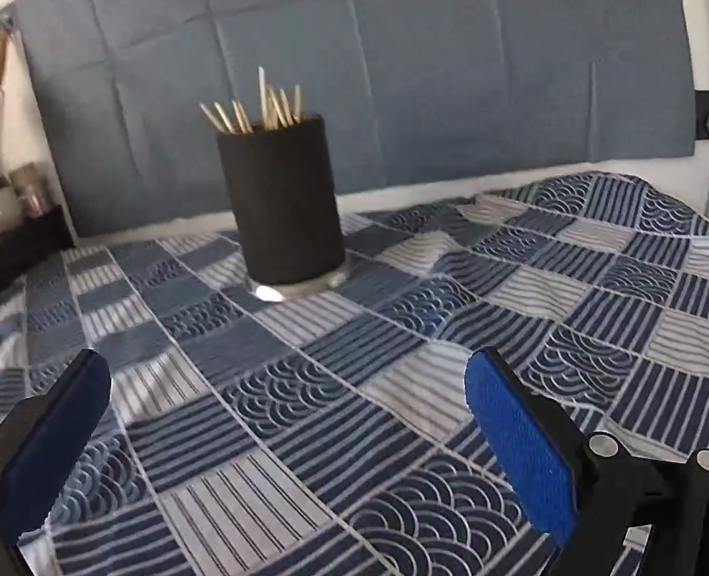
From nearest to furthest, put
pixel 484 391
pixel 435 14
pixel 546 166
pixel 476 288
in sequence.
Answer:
pixel 484 391
pixel 476 288
pixel 435 14
pixel 546 166

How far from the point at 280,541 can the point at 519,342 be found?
0.706ft

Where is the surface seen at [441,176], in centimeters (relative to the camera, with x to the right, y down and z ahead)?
(13.6, -16.6, 65.2)

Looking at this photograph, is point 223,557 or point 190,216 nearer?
point 223,557

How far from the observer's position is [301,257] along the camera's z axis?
41.8 centimetres

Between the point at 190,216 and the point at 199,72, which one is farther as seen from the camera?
the point at 190,216

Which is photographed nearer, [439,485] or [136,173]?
[439,485]

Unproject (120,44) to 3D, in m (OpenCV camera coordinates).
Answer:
(-0.364, -0.385, 0.550)

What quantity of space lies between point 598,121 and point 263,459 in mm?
676

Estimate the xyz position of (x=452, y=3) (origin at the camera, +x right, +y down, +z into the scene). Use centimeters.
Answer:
(15.7, -39.5, 52.4)

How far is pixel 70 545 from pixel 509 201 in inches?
22.96

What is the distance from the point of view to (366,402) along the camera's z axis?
286mm

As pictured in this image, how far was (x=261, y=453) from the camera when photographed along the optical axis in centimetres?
25.4

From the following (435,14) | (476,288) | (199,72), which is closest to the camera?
(476,288)

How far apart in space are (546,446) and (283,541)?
0.555ft

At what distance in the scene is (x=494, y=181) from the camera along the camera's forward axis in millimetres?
638

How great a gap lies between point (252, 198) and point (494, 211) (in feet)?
1.032

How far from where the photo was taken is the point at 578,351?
0.290 m

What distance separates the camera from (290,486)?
230 mm

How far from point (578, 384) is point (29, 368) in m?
0.470

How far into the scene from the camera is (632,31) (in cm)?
52.3

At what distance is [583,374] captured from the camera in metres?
0.271

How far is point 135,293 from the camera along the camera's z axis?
468 millimetres
